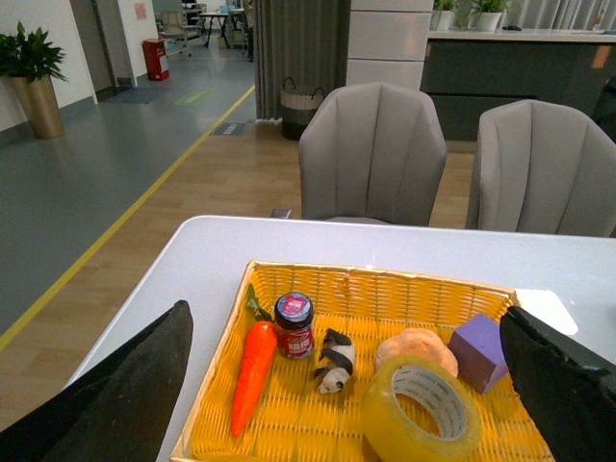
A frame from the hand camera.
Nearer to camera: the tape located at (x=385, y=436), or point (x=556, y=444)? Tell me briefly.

Point (x=556, y=444) is nearer.

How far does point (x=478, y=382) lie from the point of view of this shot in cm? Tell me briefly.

That's 44.8 cm.

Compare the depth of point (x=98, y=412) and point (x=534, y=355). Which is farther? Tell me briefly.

Point (x=534, y=355) is deeper.

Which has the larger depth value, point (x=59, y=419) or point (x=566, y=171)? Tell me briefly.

Point (x=566, y=171), I'd say.

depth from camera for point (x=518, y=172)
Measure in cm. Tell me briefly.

Approximately 97.5 cm.

